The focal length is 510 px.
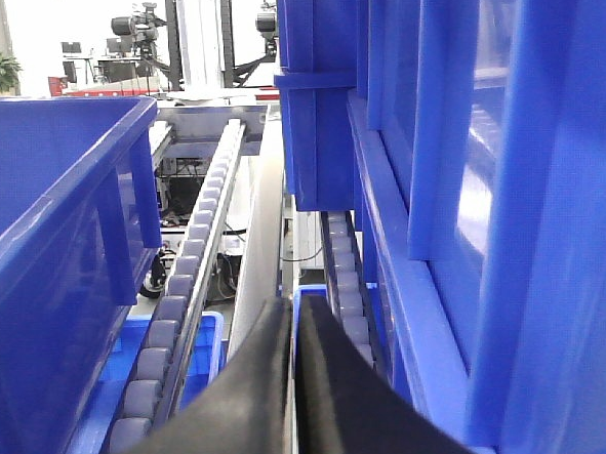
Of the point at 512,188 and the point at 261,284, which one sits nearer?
the point at 512,188

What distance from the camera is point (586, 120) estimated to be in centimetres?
9.4

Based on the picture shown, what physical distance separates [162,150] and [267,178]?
33.4 cm

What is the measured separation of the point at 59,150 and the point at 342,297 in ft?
1.081

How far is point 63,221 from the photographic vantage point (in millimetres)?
301

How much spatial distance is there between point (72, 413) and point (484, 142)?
0.327 m

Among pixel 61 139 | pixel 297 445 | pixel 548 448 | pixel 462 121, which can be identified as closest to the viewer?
pixel 297 445

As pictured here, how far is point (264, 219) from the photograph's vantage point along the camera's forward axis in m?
0.596

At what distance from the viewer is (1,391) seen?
0.256m

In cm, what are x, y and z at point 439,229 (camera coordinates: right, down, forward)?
(5.9, 0.1, 22.3)

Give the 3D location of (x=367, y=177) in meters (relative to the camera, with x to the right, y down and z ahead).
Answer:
(0.044, -0.034, 0.347)

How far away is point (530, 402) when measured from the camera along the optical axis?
130 mm

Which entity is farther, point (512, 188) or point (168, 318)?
point (168, 318)

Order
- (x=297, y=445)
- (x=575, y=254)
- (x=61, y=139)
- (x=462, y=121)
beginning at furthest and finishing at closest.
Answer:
(x=61, y=139) → (x=462, y=121) → (x=575, y=254) → (x=297, y=445)

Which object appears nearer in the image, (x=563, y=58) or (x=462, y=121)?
(x=563, y=58)

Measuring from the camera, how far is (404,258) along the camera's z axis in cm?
24.9

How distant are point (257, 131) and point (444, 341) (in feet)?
2.856

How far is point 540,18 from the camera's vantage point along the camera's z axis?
0.095 meters

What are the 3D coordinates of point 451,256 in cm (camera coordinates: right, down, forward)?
(6.1, 1.2, 20.9)

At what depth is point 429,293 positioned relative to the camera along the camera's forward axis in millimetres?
224

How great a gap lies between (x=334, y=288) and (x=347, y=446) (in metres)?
0.477

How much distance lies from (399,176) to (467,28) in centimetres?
16.8

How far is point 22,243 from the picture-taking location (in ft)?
0.859
